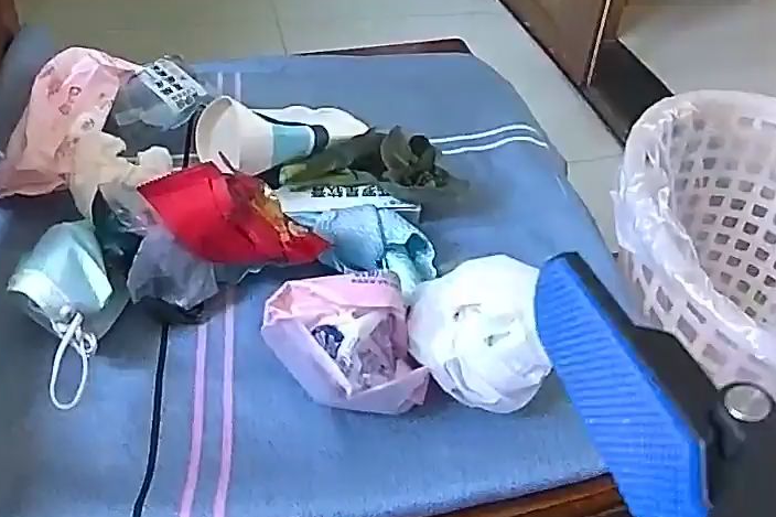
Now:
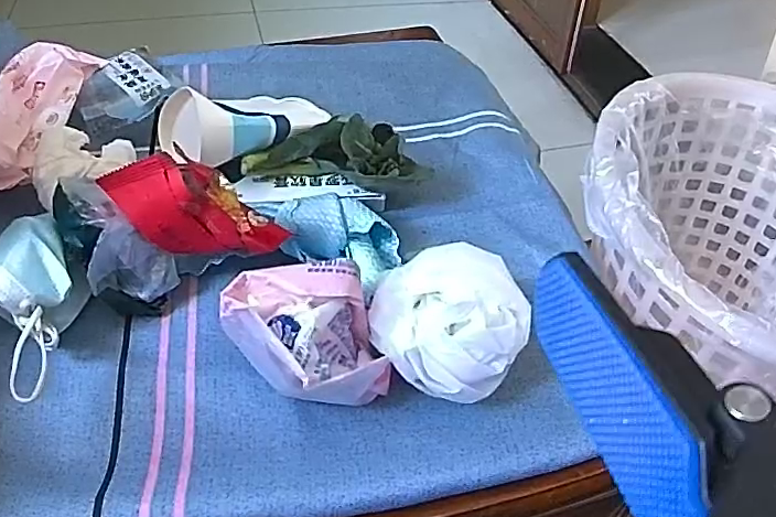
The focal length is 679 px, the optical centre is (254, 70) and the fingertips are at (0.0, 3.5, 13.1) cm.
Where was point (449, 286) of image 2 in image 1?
[488, 298]
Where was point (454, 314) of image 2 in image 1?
[493, 326]
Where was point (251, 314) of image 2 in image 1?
[296, 324]
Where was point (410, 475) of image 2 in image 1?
[446, 484]
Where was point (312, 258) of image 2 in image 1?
[351, 269]
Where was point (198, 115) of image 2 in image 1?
[238, 124]
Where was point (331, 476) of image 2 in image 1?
[368, 485]
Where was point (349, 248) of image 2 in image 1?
[386, 259]
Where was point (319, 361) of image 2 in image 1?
[361, 371]
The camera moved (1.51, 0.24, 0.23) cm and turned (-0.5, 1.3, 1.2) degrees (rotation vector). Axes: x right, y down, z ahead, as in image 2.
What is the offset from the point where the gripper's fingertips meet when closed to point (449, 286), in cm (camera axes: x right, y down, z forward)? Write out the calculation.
In image 1: (488, 298)
Lens distortion: too large to triangulate
Estimated depth: about 27.9 cm
Right of the camera: about 8.5 cm
Down from the camera: about 9.5 cm
From the fingertips = (right, down, depth) - fingertips = (8.5, 9.5, 27.9) - (0.0, 3.5, 13.1) = (8.5, 6.0, 14.8) cm
Is that point where the fingertips would close? no
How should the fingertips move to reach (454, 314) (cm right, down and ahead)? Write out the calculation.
In image 1: (493, 326)
Lens distortion: too large to triangulate
Estimated depth: about 27.0 cm
Right of the camera: about 8.6 cm
Down from the camera: about 10.5 cm
From the fingertips = (right, down, depth) - fingertips = (8.6, 10.5, 27.0) - (0.0, 3.5, 13.1) = (8.6, 7.0, 13.9) cm
Is that point where the fingertips would close? no
